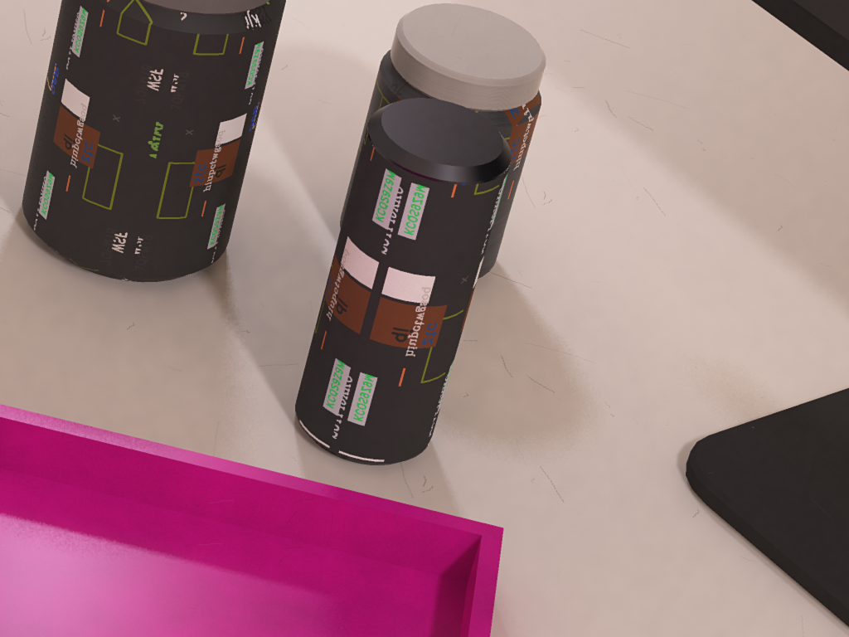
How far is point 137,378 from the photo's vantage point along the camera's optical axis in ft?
4.291

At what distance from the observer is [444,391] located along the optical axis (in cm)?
129.7

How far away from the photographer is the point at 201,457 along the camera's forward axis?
1.234 m

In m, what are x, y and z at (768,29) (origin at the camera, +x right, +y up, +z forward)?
(0.165, 0.138, 1.664)

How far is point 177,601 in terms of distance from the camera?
47.21 inches

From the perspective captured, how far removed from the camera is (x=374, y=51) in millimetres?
1557

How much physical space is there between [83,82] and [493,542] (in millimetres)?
243

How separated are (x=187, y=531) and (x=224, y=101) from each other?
179 mm

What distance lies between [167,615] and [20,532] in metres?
0.062

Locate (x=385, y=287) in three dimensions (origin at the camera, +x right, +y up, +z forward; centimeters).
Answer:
(-1.4, 1.1, 124.9)

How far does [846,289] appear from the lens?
1481mm

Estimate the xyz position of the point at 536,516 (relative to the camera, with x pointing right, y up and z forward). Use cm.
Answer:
(4.2, -7.4, 129.4)

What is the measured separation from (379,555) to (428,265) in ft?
0.346

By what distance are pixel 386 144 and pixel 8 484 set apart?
0.180m

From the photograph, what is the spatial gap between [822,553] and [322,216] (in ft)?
0.875

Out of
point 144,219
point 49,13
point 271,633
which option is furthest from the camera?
point 49,13

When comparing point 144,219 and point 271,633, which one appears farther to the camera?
point 144,219

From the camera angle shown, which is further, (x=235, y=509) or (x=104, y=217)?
(x=104, y=217)

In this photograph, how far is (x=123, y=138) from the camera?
1.318 metres

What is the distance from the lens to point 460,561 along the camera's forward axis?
1241 millimetres

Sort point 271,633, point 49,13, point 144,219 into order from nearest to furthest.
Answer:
point 271,633 → point 144,219 → point 49,13

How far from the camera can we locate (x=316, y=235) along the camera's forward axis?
55.89 inches

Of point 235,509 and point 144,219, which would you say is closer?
point 235,509
